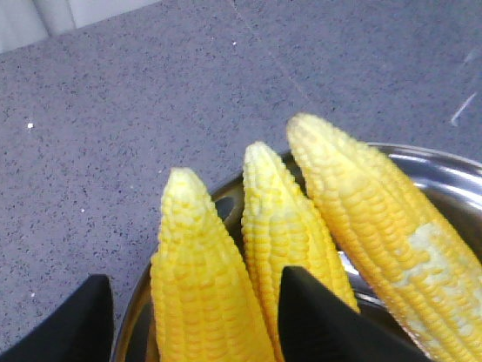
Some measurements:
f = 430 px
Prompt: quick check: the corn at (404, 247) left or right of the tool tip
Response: Right

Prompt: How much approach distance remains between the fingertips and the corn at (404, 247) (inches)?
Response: ~2.6 in

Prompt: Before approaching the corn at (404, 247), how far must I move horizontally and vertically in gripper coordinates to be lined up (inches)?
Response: Right 3.7 in and down 0.8 in

